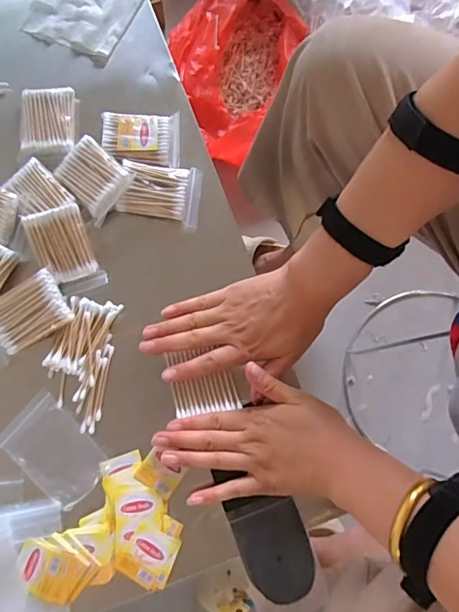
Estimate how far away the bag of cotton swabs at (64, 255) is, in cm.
48.5
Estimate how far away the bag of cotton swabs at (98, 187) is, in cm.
49.5
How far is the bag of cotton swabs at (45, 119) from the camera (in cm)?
53.0
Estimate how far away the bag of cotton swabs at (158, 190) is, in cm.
50.5
